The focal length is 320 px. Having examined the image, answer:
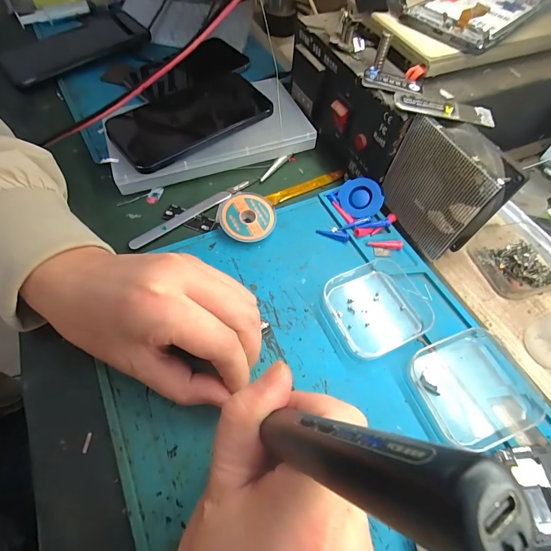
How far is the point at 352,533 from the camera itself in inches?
4.19

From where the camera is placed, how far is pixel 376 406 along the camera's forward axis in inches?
7.92

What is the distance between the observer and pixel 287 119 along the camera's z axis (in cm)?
31.8

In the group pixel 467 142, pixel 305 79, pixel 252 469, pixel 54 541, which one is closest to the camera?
pixel 252 469

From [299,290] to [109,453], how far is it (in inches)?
6.20

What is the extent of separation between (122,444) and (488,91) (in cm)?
35.4

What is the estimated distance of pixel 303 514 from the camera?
10.1cm

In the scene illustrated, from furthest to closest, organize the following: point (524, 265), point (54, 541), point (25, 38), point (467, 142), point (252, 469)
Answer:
1. point (25, 38)
2. point (524, 265)
3. point (467, 142)
4. point (54, 541)
5. point (252, 469)

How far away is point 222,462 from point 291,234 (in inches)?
7.25

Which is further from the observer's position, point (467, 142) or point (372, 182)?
point (372, 182)

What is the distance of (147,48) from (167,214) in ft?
0.902

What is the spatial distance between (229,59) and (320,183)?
0.234 meters

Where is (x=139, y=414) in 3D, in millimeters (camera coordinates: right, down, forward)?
(-82, 84, 192)

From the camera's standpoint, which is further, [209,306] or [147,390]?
[147,390]

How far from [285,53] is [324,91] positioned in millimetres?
165

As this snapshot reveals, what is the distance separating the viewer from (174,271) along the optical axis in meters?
0.168

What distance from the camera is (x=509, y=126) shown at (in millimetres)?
298

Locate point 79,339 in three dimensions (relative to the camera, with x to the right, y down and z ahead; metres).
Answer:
(-0.109, 0.036, 0.178)

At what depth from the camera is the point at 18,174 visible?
0.215 meters

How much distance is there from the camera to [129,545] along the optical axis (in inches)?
6.36

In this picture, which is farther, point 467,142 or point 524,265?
point 524,265

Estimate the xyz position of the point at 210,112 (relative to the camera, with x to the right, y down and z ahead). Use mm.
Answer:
(-92, -230, 455)

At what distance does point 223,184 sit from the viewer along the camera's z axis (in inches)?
12.11
